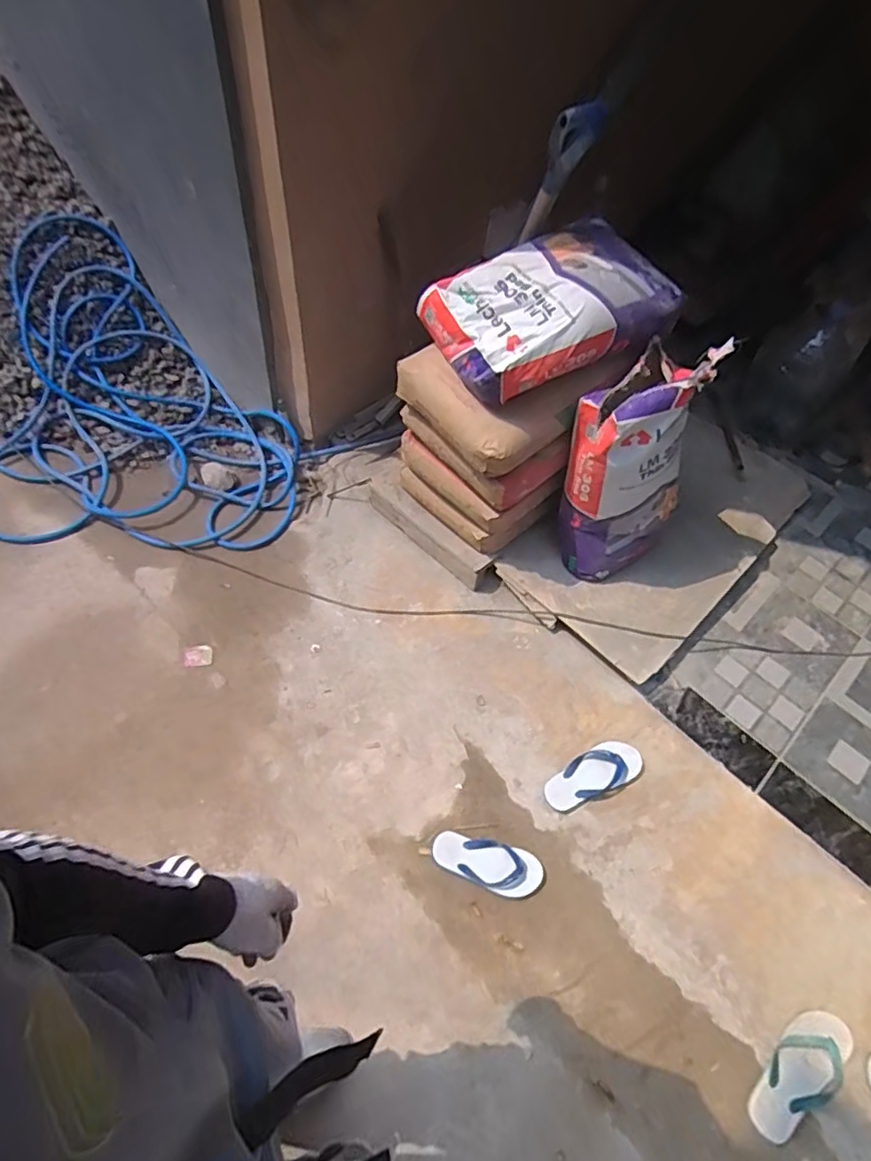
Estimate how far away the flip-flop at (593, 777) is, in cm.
149.0
